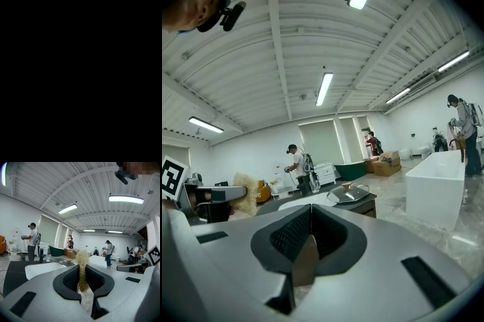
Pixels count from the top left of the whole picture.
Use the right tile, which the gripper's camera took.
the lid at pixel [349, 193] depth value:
0.62 meters.
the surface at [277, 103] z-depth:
2.29 meters.
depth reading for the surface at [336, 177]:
3.66 meters.
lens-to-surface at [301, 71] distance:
1.51 meters.
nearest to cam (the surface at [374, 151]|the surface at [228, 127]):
The surface at [228, 127].
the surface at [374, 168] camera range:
3.07 meters.
